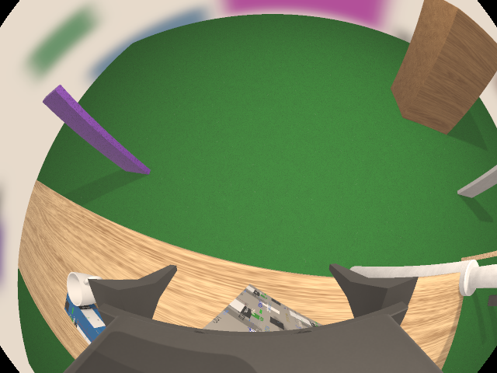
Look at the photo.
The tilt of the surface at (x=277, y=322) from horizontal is 90 deg.
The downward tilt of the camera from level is 66 deg.
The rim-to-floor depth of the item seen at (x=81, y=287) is 66 mm.
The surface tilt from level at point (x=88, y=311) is 89 deg.
